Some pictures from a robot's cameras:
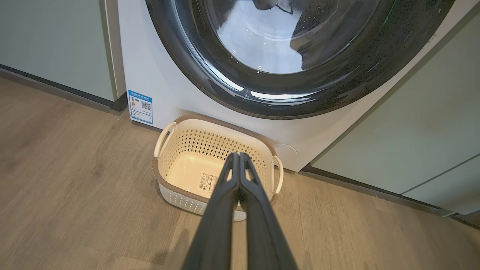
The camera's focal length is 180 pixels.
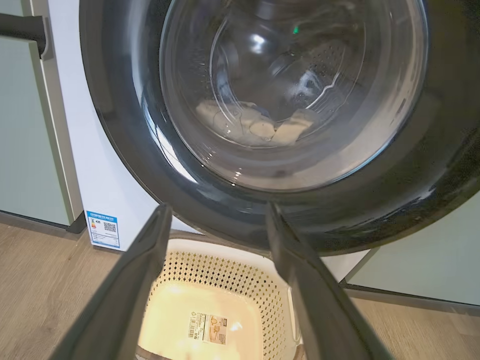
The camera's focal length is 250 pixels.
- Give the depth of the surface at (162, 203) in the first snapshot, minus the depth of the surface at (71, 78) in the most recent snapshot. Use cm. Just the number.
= 14.7
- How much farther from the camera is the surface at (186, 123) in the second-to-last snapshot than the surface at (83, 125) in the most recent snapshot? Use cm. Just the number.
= 13.4
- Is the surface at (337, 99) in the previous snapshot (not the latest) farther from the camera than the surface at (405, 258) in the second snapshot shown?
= No
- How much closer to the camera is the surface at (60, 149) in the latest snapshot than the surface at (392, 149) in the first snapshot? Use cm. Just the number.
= 11.6
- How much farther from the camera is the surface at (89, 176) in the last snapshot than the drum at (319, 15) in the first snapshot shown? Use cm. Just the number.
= 11.2
